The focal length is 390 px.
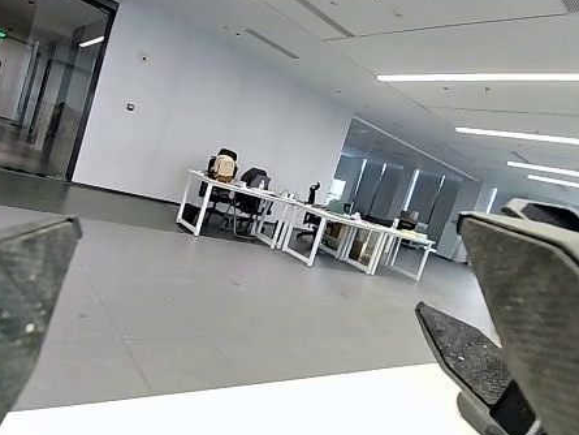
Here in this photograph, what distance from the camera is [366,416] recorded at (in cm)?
59.4

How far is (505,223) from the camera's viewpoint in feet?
0.267

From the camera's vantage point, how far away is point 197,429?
0.464 metres

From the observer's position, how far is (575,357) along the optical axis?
0.218 ft

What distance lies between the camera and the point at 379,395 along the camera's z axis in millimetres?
670

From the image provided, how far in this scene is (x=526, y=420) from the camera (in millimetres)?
165

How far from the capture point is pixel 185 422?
46.8 cm

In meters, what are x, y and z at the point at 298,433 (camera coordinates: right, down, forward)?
(0.012, 0.277, 0.508)

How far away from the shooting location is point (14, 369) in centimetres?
8.1

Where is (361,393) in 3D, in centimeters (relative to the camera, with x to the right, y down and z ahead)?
(11.9, 29.4, 65.7)

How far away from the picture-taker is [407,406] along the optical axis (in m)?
0.663
